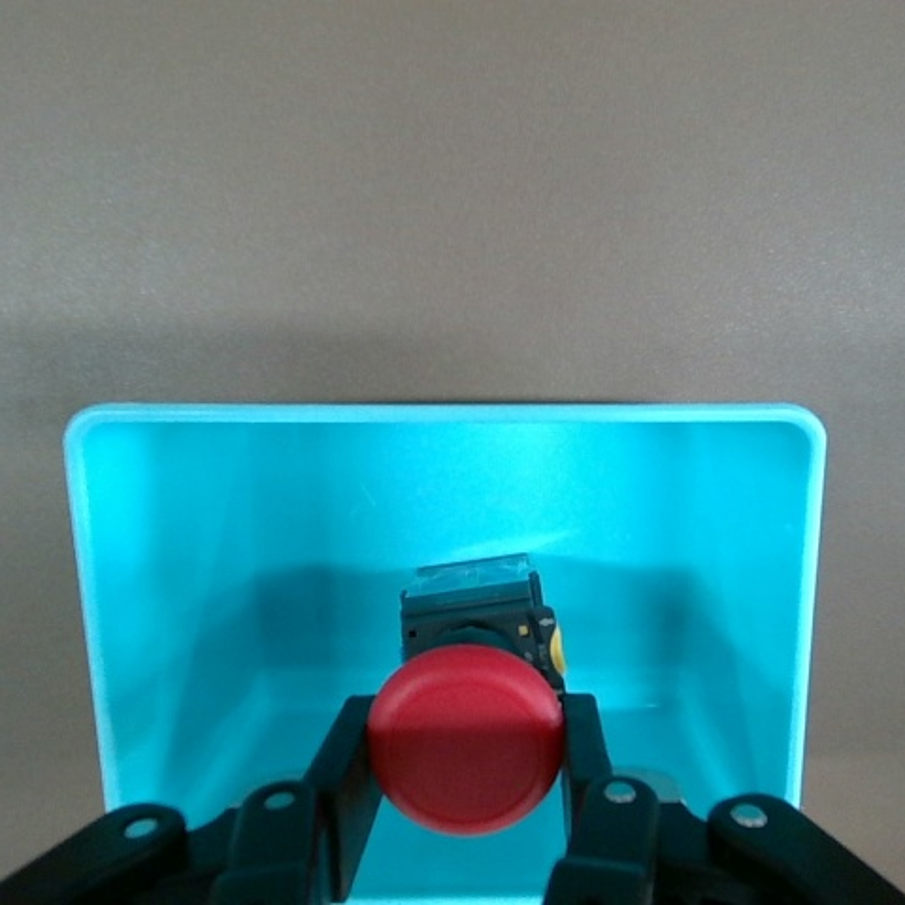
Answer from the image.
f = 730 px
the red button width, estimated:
38 millimeters
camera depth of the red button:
138 millimeters
